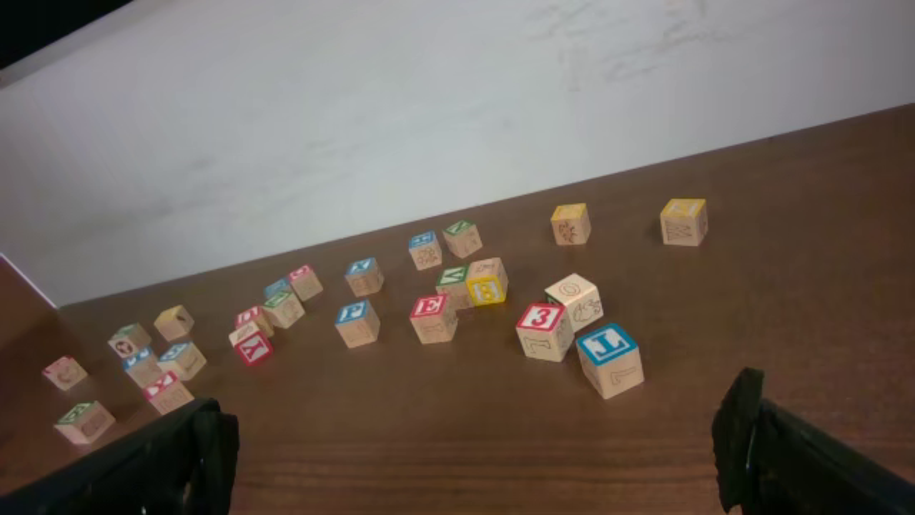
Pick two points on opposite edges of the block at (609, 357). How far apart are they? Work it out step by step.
Physical size ≈ 4.1 cm
Endpoints: (596, 331), (626, 390)
Apparent size = √((626 − 596)² + (390 − 331)²) = 66 px
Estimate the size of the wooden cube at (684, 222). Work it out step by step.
Physical size ≈ 4.1 cm
Endpoints: (684, 199), (684, 245)
Apparent size = 245 − 199 = 46 px
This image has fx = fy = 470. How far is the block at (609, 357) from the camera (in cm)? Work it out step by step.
Distance = focal length × physical size / apparent size = 470 × 4.1 / 66 = 29.2 cm
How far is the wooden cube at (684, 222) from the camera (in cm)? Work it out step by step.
Distance = focal length × physical size / apparent size = 470 × 4.1 / 46 = 41.9 cm
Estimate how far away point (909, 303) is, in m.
0.287
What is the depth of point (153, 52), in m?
0.612
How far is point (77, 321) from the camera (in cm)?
81.6
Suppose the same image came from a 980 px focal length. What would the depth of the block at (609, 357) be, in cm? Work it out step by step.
Distance = focal length × physical size / apparent size = 980 × 4.1 / 66 = 60.9 cm
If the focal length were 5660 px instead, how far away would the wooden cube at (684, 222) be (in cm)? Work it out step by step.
Distance = focal length × physical size / apparent size = 5660 × 4.1 / 46 = 504.5 cm
